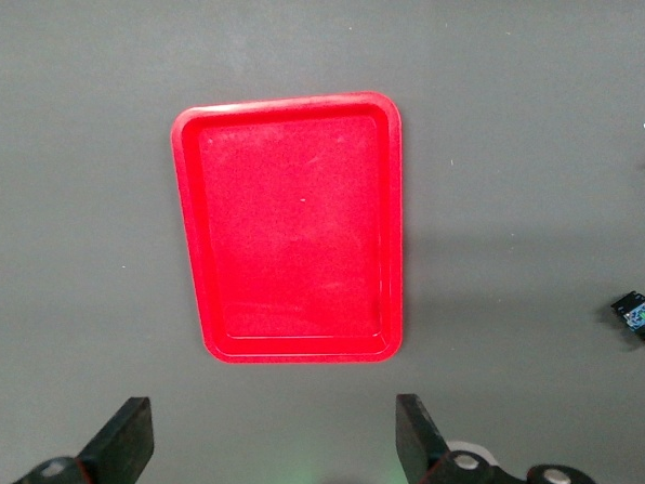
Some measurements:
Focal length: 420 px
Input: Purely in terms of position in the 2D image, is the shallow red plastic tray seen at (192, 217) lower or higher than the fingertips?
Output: Higher.
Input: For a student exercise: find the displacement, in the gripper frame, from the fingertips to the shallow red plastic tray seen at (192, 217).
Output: Left 12.6 centimeters / up 8.9 centimeters / forward 36.1 centimeters.
